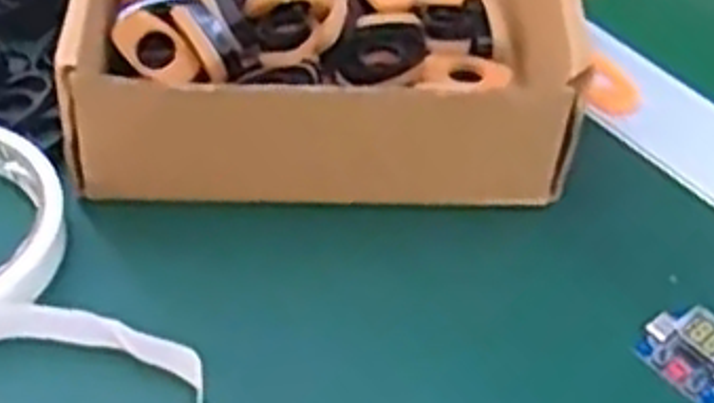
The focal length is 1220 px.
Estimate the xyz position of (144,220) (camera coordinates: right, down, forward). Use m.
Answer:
(-0.071, 0.006, 0.405)

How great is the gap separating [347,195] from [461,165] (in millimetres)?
39

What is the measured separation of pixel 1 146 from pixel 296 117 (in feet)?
0.34

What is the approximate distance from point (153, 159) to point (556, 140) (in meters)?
0.13

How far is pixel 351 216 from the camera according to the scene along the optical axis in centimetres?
40.5

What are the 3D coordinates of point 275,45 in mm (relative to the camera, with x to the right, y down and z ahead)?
(-28, -54, 421)

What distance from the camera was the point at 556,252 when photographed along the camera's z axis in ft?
1.31

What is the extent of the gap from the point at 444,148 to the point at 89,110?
0.11 metres

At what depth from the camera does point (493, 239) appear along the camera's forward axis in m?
0.40

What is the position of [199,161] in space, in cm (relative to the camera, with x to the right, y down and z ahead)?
(-5.1, -1.3, 39.2)

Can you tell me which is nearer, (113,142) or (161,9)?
(113,142)

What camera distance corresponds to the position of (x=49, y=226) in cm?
37.3

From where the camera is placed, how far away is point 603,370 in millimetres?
367

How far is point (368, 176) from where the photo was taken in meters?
0.40

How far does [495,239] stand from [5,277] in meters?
0.16

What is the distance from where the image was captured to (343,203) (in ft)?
1.33

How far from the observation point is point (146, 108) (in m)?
0.38

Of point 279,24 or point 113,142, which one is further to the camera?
point 279,24

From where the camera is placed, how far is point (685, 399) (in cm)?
35.7
